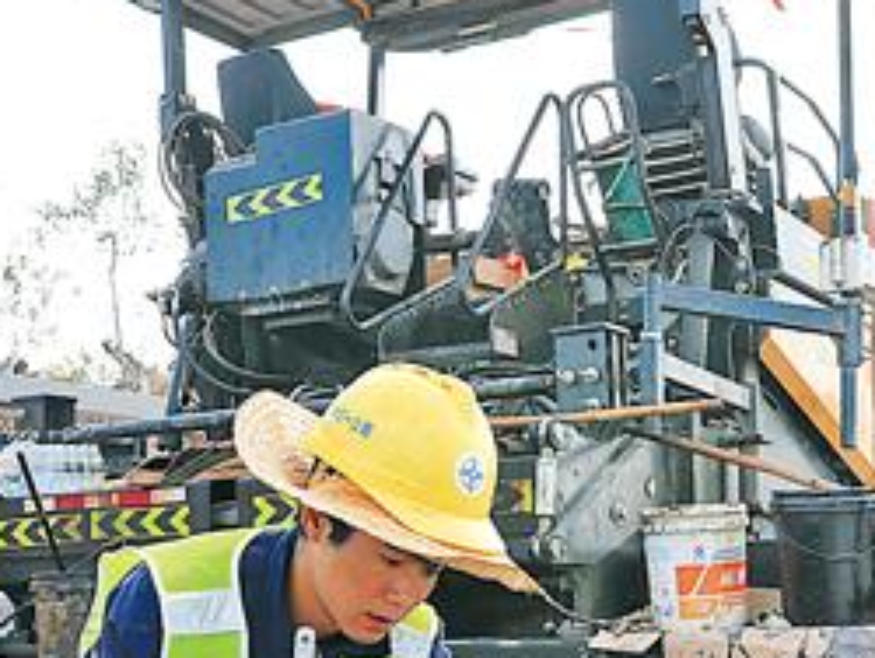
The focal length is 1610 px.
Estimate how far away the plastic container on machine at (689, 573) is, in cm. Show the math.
Endpoints: (698, 504), (698, 625)
Physical span ≈ 32.7 cm
Apparent span = 625 − 504 = 121 px
Distance = focal length × physical span ÷ apparent span = 1610 × 32.7 ÷ 121 = 435.1 cm
